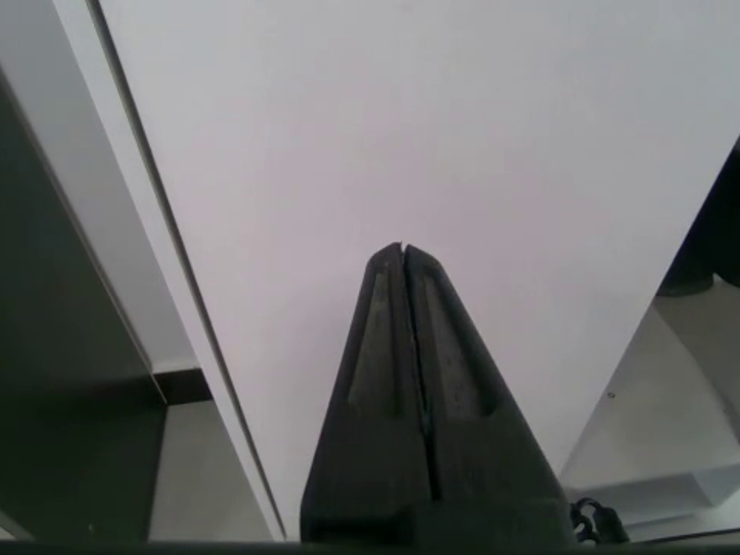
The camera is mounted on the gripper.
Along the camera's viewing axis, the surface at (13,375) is 40.4 cm out.
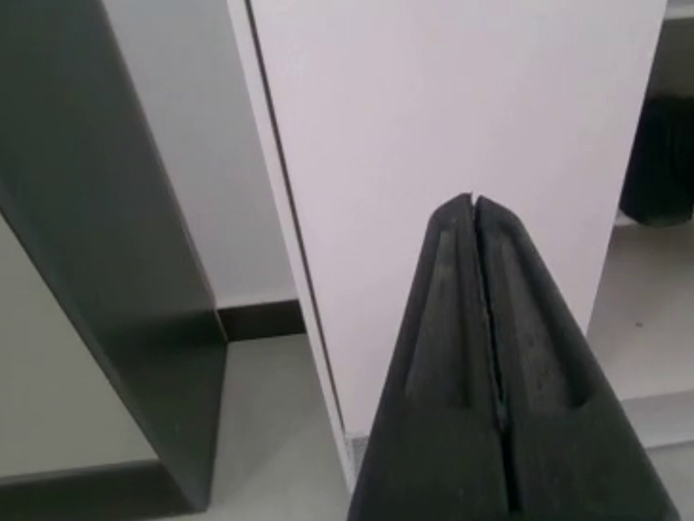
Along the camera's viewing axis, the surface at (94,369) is 60.3 cm out.
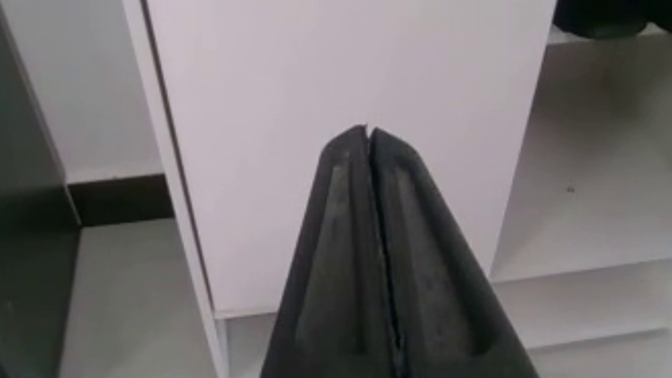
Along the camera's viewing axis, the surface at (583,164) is 74.8 cm out.
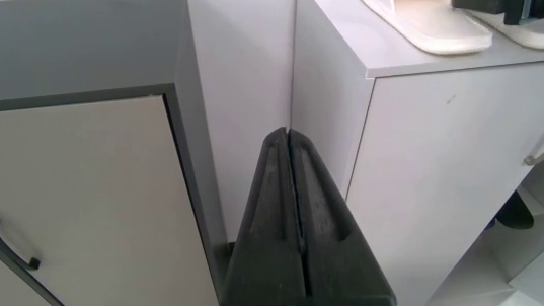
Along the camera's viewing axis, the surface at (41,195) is 36.7 cm out.
